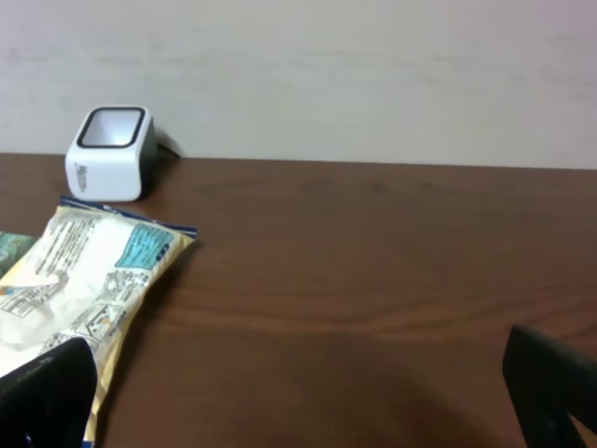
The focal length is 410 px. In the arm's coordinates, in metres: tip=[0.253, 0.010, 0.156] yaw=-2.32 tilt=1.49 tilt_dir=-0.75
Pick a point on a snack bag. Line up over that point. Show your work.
Snack bag: at (67, 294)
Spot straight below the gripper: below the image
Offset right in the image ≈ -0.167 m
Offset up in the image ≈ 0.171 m
Image right, in the arm's axes = (cos(yaw), sin(yaw)) = (cos(-2.32), sin(-2.32)) = (-0.681, -0.732)
Image up, in the arm's axes = (-sin(yaw), cos(yaw)) = (0.732, -0.681)
Move = offset right · image right + offset up · image up = -0.167 · (-0.681, -0.732) + 0.171 · (0.732, -0.681) = (0.239, 0.006) m
Goal = tip + move = (0.253, 0.010) + (0.239, 0.006) = (0.492, 0.016) m
Length of the move = √(0.239² + 0.006²) = 0.239 m
Lined up before moving (within 0.02 m)? 0.239 ≥ 0.02, so no
